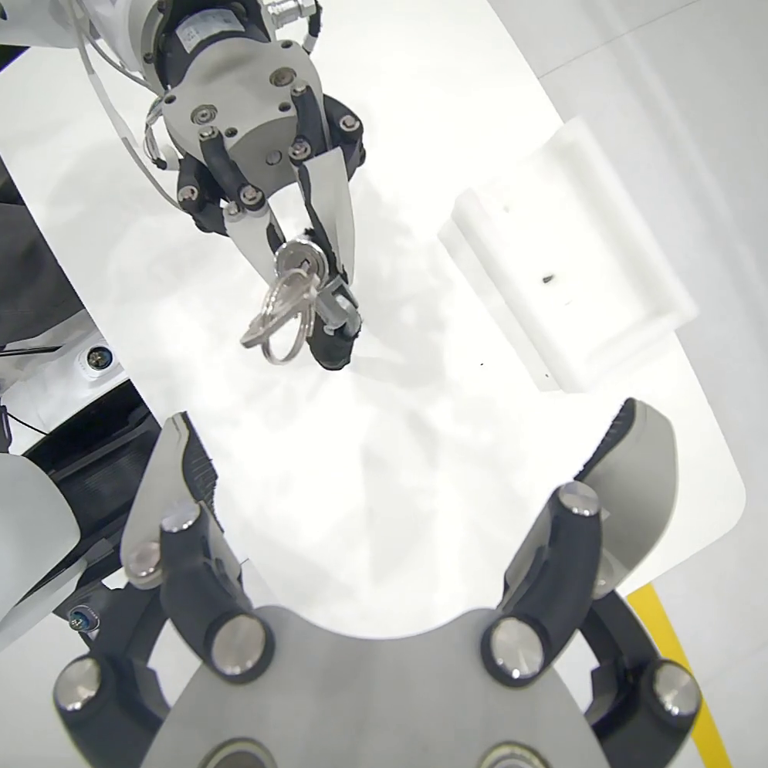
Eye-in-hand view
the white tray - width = 7.8 in
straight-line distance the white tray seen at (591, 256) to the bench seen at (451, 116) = 9.0 in
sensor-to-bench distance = 16.3 in
